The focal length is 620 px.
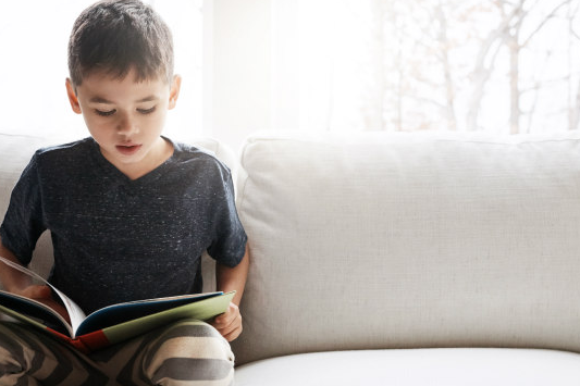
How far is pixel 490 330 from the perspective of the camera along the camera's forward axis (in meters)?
1.19

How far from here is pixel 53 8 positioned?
2088mm

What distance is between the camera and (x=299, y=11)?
198 cm

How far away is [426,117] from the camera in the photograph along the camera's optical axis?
2.00m

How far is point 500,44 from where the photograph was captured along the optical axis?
198cm

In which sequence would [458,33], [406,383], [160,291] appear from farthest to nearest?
[458,33]
[160,291]
[406,383]

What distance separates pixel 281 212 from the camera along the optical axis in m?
1.24

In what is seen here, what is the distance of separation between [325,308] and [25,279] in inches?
21.8

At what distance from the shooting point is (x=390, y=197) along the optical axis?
1.24 metres

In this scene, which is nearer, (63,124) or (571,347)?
(571,347)

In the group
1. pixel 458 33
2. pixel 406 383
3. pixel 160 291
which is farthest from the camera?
pixel 458 33

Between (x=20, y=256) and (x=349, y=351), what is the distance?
2.08 feet

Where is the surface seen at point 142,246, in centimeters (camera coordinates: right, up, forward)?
(-26, -9, 111)

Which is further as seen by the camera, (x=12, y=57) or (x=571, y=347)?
(x=12, y=57)

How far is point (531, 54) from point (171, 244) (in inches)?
55.4

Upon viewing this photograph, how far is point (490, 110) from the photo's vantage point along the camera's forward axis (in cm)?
200

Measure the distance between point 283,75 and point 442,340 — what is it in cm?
106

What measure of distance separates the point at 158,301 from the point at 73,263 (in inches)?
14.6

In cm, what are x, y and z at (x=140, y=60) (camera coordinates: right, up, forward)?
(-24, 21, 99)

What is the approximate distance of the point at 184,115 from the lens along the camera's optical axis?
205cm

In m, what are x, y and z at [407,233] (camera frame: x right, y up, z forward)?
(0.23, -0.08, 1.22)

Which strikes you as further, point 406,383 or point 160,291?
point 160,291

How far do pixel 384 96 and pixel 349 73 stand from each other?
5.3 inches
